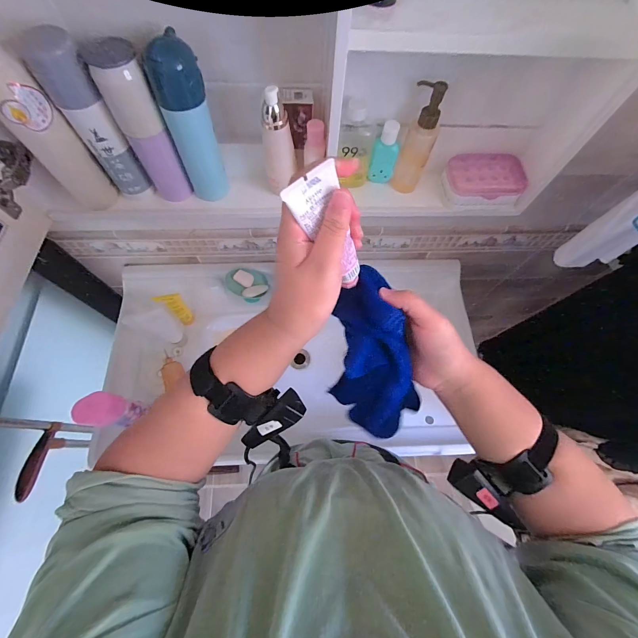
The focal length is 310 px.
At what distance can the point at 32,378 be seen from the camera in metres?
0.639

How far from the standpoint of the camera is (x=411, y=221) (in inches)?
27.36

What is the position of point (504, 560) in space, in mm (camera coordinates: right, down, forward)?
(160, 208, 263)

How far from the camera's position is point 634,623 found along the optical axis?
21.4 cm

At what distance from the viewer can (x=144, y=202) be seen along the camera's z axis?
1.647 ft

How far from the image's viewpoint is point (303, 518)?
263mm

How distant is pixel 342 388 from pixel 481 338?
94.7 centimetres

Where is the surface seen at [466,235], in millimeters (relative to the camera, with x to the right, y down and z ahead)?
(362, -204, 751)

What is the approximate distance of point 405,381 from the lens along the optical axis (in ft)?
1.069

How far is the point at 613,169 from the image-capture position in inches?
23.38

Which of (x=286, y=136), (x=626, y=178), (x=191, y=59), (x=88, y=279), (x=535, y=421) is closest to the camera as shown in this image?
(x=535, y=421)

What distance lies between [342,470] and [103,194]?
51.6cm

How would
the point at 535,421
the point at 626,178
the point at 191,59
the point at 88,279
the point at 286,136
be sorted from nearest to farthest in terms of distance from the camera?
the point at 535,421 < the point at 191,59 < the point at 286,136 < the point at 626,178 < the point at 88,279

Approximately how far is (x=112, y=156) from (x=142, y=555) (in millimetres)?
464

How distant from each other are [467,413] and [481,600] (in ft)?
0.485

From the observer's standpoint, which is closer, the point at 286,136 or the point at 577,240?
the point at 286,136

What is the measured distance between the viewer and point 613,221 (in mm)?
440

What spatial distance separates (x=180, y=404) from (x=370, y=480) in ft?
0.681

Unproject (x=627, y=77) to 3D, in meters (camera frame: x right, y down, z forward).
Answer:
(0.343, -0.269, 0.339)

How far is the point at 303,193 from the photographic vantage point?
8.67 inches

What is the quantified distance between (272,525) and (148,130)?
18.52 inches

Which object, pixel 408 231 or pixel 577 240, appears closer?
pixel 577 240

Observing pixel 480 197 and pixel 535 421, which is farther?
pixel 480 197
